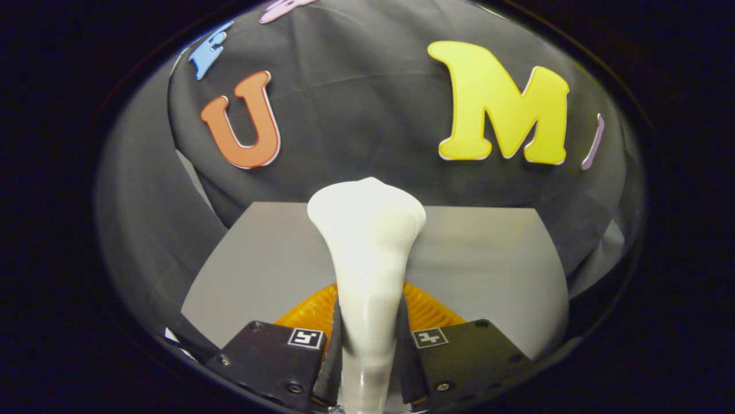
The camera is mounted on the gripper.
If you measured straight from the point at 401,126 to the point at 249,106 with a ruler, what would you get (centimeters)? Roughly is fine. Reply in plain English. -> The actual distance between the point at 401,126 and the point at 249,106 is close to 36 centimeters.
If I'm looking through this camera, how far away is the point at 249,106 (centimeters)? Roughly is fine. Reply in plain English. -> The point at 249,106 is at a depth of 29 centimeters.
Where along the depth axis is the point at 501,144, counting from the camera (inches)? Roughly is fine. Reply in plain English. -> From the lens, the point at 501,144 is about 11 inches away.
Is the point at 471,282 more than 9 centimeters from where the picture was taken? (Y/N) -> Y
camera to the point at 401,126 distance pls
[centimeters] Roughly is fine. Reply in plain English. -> Relative to the camera, the point at 401,126 sits at a depth of 32 centimeters.
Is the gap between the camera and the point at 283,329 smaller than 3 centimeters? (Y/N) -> N
